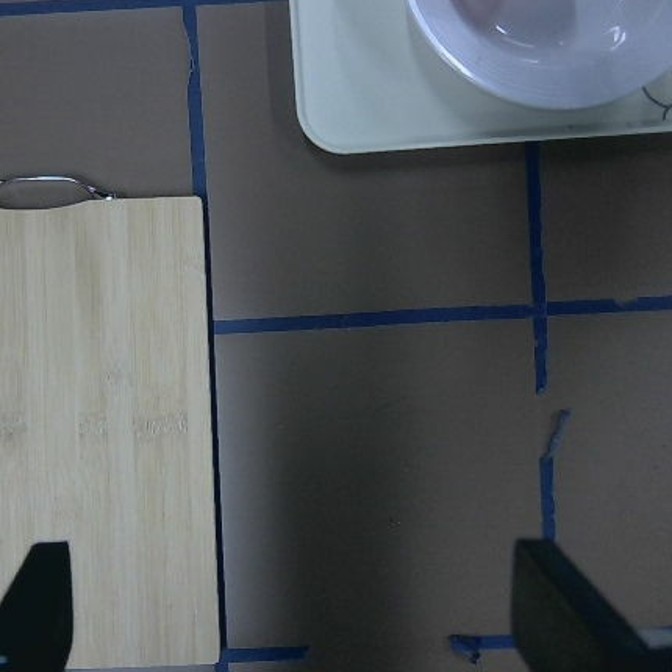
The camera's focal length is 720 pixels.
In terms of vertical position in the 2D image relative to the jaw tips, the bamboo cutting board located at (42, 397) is further up.
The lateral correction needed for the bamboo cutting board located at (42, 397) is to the left.
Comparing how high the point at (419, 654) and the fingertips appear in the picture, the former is lower.
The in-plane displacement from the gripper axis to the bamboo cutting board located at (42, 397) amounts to 149 mm left and 53 mm down.
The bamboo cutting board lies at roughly 519 mm from the camera.
